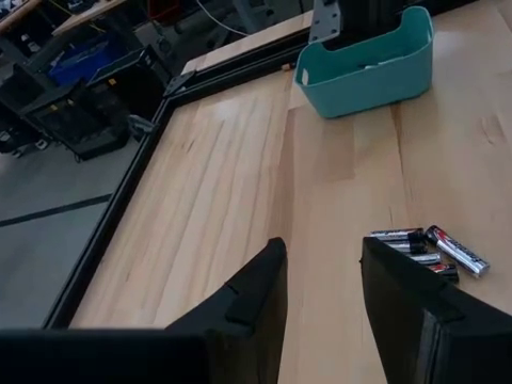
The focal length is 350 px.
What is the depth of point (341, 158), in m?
0.379
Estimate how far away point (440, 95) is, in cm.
37.4
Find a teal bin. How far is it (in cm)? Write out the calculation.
Pixel: (367, 75)
Opposite edges: (304, 91), (431, 45)
Span in the image = sqrt((431 - 304)**2 + (91 - 45)**2) = 135 px
True span ~ 13.6 cm
Depth = focal length * true span / span in the image = 350 * 13.6 / 135 = 35.3 cm
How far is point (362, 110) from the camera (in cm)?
40.6
